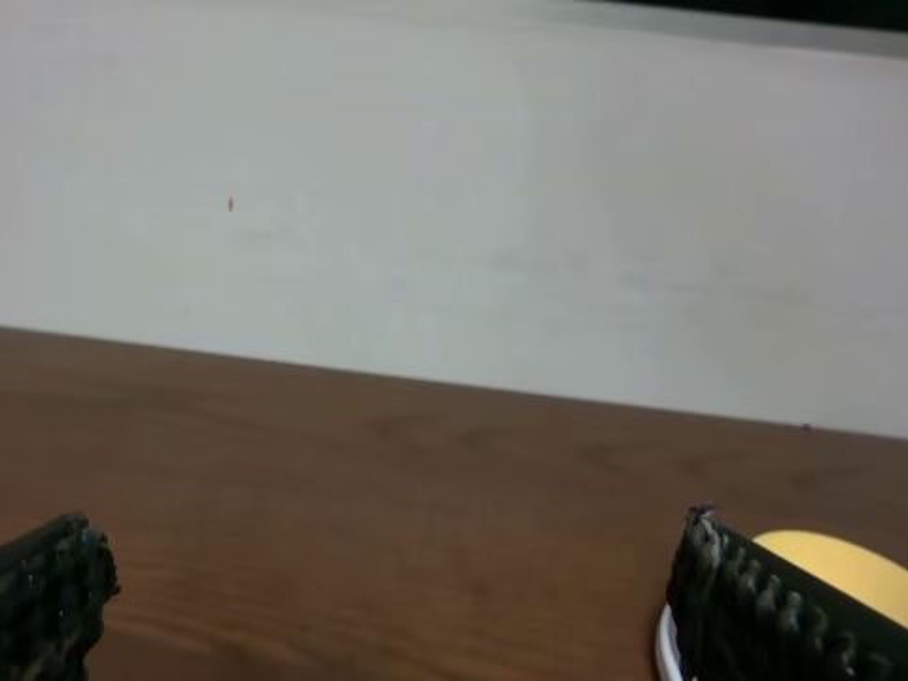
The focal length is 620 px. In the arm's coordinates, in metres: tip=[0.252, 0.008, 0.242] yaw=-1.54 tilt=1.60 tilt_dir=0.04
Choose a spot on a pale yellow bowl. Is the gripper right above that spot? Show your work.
Pale yellow bowl: pixel (890, 589)
Going straight down, the gripper lands: below the image
Gap right in the image ~ 0.295 m
Gap up in the image ~ 0.183 m
Image right, in the arm's axes = (cos(yaw), sin(yaw)) = (cos(-1.54), sin(-1.54)) = (0.031, -1.000)
Image up, in the arm's axes = (-sin(yaw), cos(yaw)) = (1.000, 0.031)
Move = gap right * image right + gap up * image up = 0.295 * (0.031, -1.000) + 0.183 * (1.000, 0.031) = (0.192, -0.289) m
New position = tip + move = (0.252, 0.008) + (0.192, -0.289) = (0.444, -0.281) m
Length of the move = sqrt(0.192**2 + (-0.289)**2) = 0.347 m
Lined up (within 0.02 m)? 0.347 >= 0.02, so no
